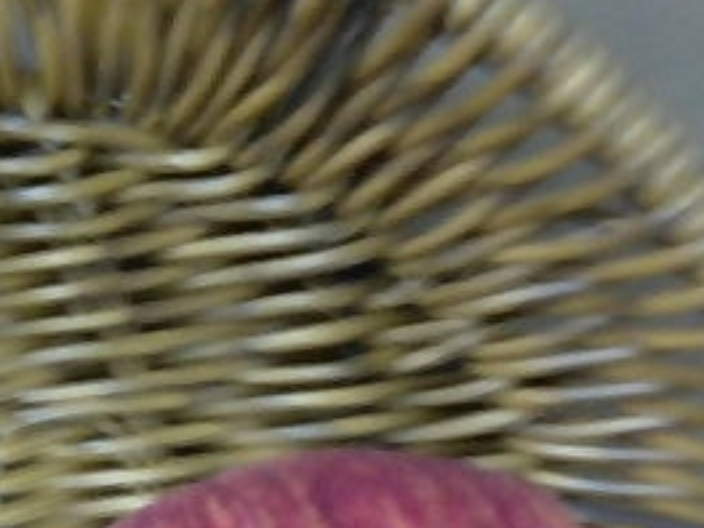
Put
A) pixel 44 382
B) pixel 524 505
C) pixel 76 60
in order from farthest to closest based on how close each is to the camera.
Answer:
1. pixel 44 382
2. pixel 76 60
3. pixel 524 505

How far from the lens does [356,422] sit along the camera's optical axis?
204 millimetres

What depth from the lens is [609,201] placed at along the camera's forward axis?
0.564 ft

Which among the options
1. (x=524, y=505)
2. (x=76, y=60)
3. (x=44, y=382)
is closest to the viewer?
(x=524, y=505)

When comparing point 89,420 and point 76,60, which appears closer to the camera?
point 76,60

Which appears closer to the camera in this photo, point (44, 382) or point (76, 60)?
point (76, 60)

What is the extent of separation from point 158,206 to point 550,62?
0.221 ft

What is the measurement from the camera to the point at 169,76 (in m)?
0.178

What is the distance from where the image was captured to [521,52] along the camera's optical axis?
0.159m

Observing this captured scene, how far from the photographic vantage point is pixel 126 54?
176mm

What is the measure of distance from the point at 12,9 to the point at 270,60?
0.037 m

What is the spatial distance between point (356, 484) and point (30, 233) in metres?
0.093

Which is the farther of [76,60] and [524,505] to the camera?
[76,60]

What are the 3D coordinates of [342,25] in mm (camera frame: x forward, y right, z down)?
(166, -1, -31)

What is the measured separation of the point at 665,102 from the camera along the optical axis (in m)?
0.199

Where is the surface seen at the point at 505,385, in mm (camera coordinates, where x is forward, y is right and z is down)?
(201, 24, 19)

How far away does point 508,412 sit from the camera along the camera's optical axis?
204 mm

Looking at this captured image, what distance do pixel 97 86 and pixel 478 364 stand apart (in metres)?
0.074

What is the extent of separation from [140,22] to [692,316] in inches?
3.42

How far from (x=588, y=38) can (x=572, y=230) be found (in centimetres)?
3.2

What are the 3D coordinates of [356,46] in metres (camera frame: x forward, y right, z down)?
(0.168, 0.000, -0.029)

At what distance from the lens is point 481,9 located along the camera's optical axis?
6.17 inches

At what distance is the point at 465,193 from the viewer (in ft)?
0.602
